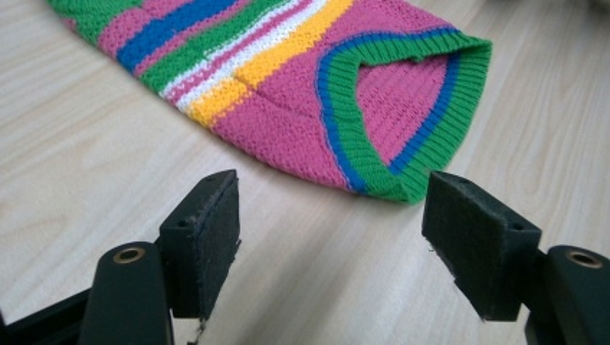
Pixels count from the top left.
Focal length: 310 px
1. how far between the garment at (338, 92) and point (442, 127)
61 mm.
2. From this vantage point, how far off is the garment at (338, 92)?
168 mm.
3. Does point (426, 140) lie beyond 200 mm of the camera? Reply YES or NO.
NO.
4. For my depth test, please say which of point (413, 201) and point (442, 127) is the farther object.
Point (442, 127).
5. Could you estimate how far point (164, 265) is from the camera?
68 mm.
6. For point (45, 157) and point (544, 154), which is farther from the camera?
Point (544, 154).
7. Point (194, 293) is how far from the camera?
71 mm.
